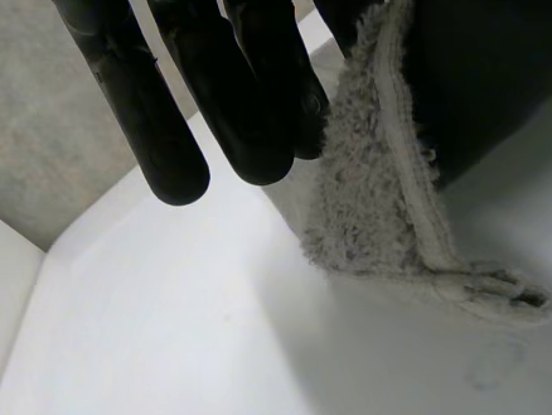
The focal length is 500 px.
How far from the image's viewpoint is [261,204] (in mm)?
392

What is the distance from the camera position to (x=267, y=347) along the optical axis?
0.903 ft

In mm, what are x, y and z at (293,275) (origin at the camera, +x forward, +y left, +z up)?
(306, -11, -42)

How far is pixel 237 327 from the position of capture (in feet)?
1.02

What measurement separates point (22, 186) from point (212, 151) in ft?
0.89

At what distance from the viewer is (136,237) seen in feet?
1.68

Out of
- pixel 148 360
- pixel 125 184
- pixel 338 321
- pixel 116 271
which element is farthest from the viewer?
pixel 125 184

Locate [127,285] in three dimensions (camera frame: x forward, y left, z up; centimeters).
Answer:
(45.5, 13.0, -6.9)

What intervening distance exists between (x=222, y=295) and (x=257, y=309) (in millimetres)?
49

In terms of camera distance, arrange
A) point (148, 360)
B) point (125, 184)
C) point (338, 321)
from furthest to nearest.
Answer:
point (125, 184) > point (148, 360) > point (338, 321)

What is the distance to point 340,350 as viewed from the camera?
0.23m

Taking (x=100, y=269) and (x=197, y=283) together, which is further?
(x=100, y=269)

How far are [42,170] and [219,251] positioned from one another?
1.186 feet

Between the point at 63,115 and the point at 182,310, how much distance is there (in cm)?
36.8

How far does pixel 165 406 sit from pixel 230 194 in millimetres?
187

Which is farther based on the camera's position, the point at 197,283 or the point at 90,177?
the point at 90,177

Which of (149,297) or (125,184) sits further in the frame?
(125,184)

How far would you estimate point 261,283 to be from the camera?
0.32 m

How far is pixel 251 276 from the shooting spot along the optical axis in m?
0.34

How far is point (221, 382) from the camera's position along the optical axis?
28.5 centimetres

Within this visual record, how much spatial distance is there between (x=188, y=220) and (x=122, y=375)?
5.88 inches

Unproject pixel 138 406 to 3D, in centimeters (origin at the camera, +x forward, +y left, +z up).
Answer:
(32.4, 8.6, -12.5)

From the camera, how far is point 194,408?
0.29 metres
